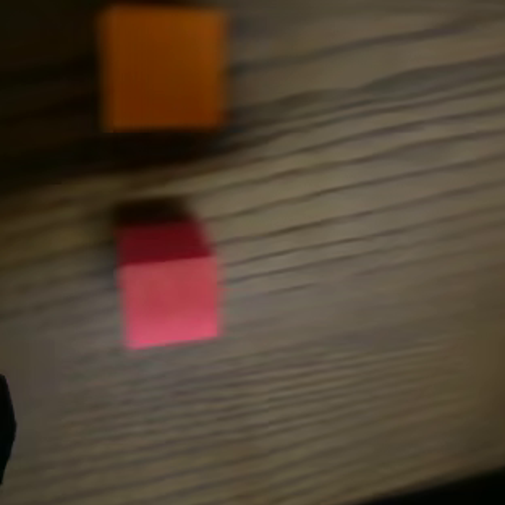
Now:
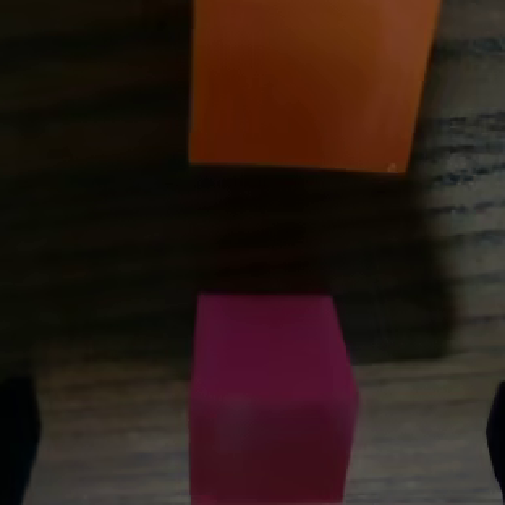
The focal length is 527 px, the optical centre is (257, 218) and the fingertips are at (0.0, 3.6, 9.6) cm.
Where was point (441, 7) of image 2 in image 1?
[221, 49]
